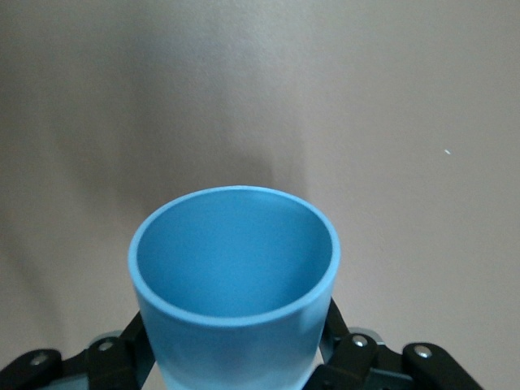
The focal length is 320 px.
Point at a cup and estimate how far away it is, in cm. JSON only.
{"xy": [233, 264], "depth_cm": 16.2}
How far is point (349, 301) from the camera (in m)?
0.21
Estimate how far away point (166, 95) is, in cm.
19.0
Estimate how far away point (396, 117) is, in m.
0.20
